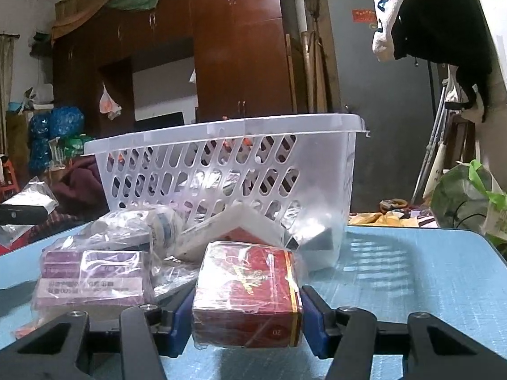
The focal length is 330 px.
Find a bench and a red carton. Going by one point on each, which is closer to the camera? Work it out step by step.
Bench: at (430, 291), depth: about 22.0 cm
Red carton: at (247, 300), depth: about 11.7 cm
Compare the depths: 11.7 < 22.0
Closer: red carton
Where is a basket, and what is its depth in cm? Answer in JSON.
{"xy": [234, 170], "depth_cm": 26.8}
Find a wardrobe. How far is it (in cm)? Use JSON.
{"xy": [234, 45], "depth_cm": 237.7}
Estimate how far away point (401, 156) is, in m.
2.435
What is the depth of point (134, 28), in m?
2.652
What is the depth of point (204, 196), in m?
0.287
